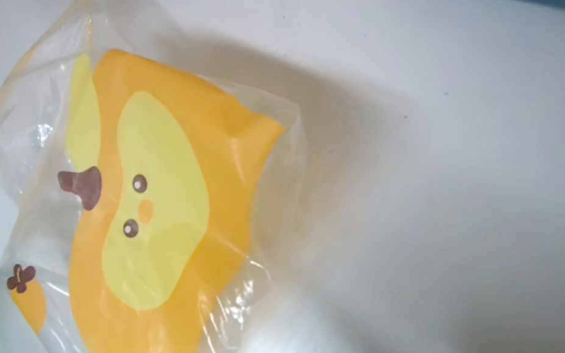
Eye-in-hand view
Distance from camera: which is greater, point (108, 199) or point (544, 278)?

point (108, 199)

I'd like the distance from the camera to point (150, 16). (Unit: mm)

228

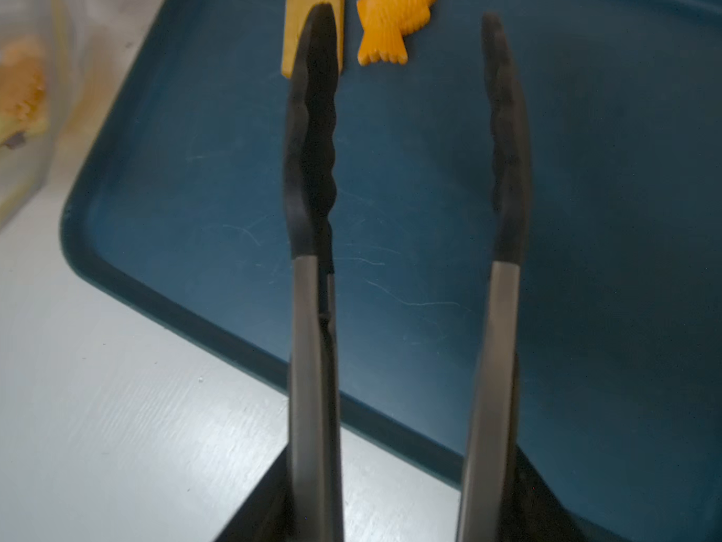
Distance from camera: which is greater, point (246, 356) or point (95, 180)?

point (95, 180)

I'd like the distance from the camera to the tray seen at (646, 222). (Unit: mm)

161

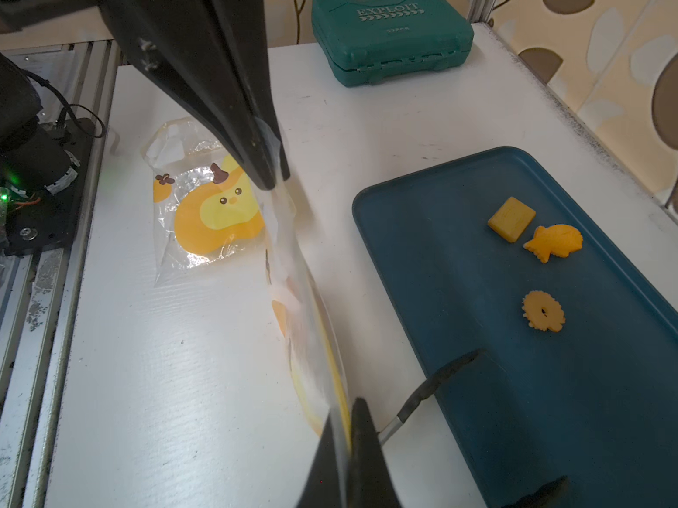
Distance from camera: which is greater, point (71, 175) or the green moulded tool case seen at (390, 40)?

green moulded tool case seen at (390, 40)

I'd like the distance from the camera to point (419, 454). (Unit: mm)

246

